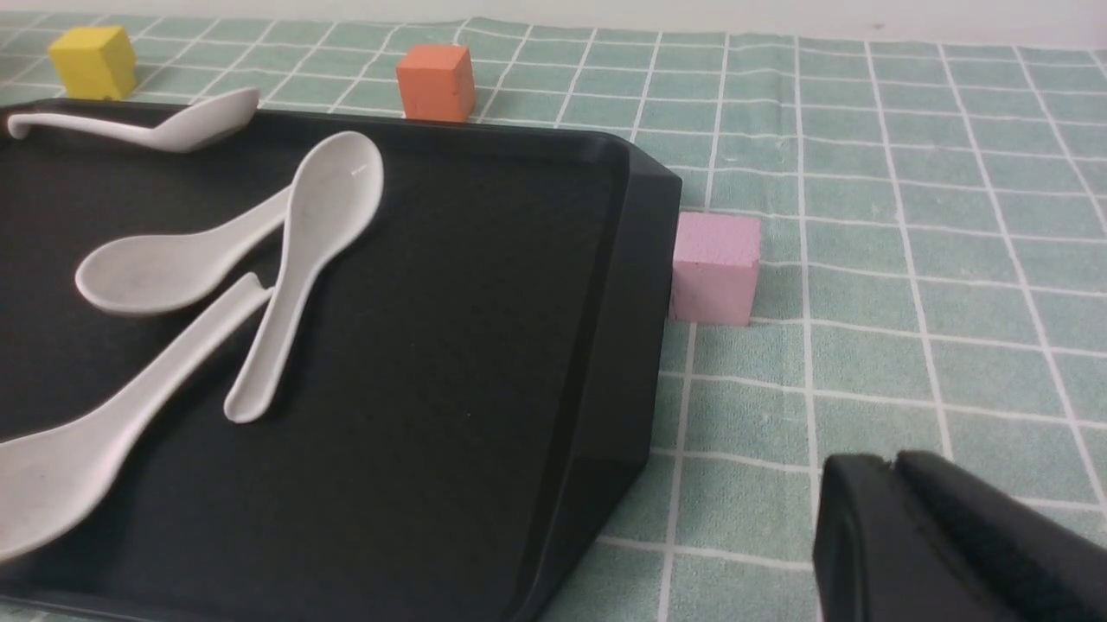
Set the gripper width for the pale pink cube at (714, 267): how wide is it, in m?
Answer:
0.034 meters.
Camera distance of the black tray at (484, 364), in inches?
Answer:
12.6 inches.
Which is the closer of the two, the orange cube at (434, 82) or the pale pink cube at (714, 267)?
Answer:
The pale pink cube.
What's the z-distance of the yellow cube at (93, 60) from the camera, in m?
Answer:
0.484 meters.
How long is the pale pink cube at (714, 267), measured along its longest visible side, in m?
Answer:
0.048 meters.
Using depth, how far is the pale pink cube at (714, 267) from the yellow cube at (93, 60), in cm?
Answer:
41.0 centimeters.
